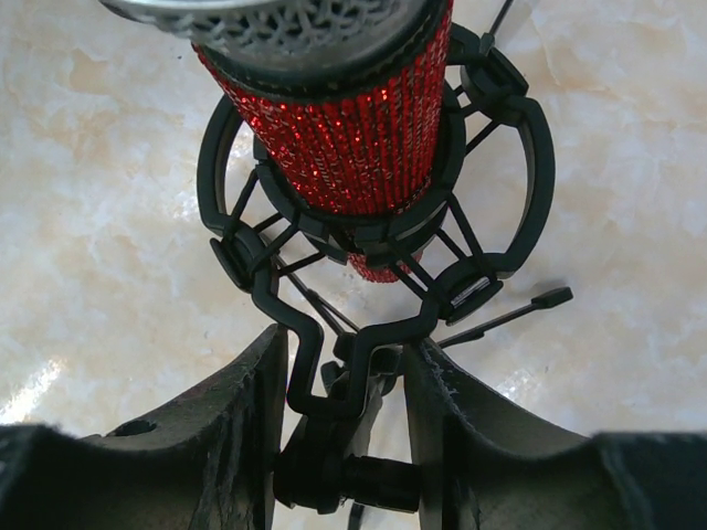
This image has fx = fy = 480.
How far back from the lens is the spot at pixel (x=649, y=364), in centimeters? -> 27.7 cm
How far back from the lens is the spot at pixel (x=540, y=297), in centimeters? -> 27.8 cm
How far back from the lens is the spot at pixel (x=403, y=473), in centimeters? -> 11.1 cm
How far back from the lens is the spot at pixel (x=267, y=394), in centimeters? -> 10.3 cm
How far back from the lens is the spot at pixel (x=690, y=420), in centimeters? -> 27.3 cm
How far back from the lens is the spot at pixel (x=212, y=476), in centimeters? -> 6.5 cm
